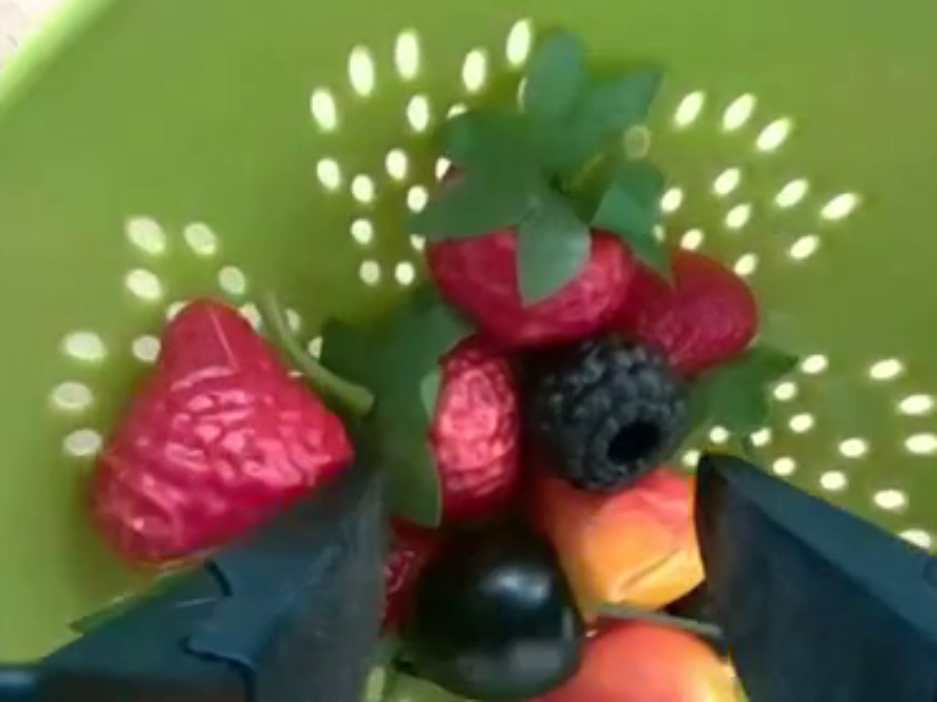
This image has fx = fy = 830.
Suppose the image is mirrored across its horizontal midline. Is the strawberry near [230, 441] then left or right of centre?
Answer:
Left
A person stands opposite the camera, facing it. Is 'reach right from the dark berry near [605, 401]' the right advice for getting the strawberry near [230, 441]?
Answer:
Yes
